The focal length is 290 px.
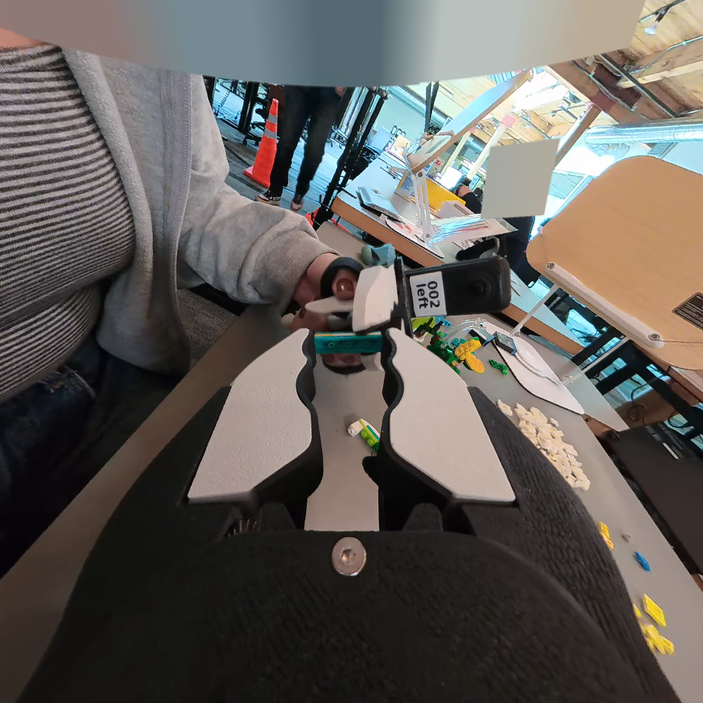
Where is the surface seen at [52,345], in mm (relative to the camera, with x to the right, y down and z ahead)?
(-212, -4, 209)

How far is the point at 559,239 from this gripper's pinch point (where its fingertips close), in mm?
599

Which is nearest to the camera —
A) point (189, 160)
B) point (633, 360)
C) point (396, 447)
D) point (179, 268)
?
point (396, 447)

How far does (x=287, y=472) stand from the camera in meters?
0.067

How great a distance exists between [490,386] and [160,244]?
44.4 cm

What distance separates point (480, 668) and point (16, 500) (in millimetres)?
308

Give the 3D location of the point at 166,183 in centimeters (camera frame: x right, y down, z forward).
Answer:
(-12.9, -11.7, 20.6)

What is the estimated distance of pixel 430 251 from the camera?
2.286 feet

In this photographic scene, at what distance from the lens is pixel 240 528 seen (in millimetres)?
62

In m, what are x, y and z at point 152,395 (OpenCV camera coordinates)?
(-0.223, 0.049, 0.330)

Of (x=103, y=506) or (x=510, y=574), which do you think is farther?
(x=103, y=506)

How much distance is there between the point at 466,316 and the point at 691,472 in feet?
1.411

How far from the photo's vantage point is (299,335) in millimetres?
119

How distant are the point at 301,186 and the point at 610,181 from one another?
8.959 ft

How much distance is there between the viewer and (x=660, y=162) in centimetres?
48.3

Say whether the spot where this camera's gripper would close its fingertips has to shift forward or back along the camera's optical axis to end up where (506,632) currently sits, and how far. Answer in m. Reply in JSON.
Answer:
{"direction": "back", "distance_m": 0.103}

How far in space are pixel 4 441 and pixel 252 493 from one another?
0.835 feet

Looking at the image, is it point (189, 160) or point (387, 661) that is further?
point (189, 160)

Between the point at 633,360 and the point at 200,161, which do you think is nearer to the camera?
the point at 200,161

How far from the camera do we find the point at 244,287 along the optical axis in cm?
29.3

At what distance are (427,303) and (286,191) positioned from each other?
3.397 m

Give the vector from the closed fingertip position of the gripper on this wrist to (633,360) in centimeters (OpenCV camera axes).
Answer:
(171.0, 6.5, 164.0)

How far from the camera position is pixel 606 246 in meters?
0.508

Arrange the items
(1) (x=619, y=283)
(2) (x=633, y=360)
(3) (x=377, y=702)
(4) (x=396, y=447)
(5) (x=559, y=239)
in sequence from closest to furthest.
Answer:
(3) (x=377, y=702)
(4) (x=396, y=447)
(1) (x=619, y=283)
(5) (x=559, y=239)
(2) (x=633, y=360)

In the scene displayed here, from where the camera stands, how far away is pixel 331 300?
0.635 feet

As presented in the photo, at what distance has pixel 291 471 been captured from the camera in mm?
68

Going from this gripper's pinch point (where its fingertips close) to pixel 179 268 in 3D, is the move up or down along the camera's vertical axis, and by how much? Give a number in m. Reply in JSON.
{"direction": "up", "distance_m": 0.080}
